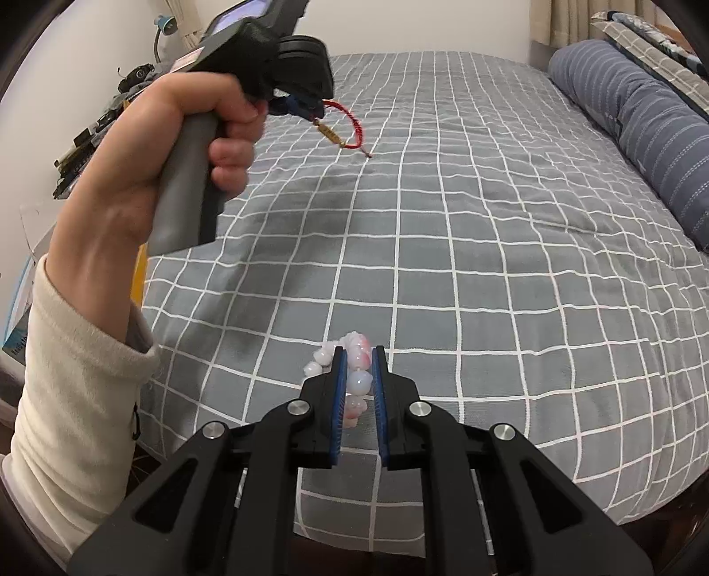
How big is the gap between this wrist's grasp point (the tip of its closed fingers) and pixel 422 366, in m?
0.07

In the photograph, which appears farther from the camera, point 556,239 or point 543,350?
point 556,239

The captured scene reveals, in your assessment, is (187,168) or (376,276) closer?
(187,168)

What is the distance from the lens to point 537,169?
313mm

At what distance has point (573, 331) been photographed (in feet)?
0.58

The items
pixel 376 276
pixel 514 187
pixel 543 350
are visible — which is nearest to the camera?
pixel 543 350

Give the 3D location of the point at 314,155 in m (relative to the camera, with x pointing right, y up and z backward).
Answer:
(-0.073, 0.208, -0.386)

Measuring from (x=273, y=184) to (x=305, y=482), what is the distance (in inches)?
13.65

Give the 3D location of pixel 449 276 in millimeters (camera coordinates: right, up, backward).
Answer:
(74, 10, -224)

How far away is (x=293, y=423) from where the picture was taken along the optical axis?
6.8cm

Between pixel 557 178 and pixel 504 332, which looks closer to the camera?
pixel 504 332

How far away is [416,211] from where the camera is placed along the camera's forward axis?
271 mm

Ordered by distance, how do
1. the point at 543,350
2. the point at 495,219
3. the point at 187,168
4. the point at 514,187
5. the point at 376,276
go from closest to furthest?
the point at 187,168 → the point at 543,350 → the point at 376,276 → the point at 495,219 → the point at 514,187

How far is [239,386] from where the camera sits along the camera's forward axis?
0.19 meters

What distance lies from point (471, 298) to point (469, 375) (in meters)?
0.07

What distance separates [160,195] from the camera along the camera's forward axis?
0.352 feet

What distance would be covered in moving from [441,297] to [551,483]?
178 millimetres

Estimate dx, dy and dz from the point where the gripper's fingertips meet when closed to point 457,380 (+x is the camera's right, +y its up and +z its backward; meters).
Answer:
(0.064, -0.026, -0.042)

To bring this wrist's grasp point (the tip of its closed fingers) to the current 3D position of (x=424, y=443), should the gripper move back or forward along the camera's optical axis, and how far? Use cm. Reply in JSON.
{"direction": "back", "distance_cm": 6.4}

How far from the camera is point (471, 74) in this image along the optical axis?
0.64 m

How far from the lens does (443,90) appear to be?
587 mm

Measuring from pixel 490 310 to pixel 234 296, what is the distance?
22.9cm

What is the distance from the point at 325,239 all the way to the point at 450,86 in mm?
711

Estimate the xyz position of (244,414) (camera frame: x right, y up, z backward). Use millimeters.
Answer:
(-86, -92, -172)

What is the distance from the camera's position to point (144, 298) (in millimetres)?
253

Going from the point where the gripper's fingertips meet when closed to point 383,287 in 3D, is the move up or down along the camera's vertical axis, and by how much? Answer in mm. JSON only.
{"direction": "up", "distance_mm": 38}

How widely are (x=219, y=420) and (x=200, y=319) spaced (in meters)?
0.10
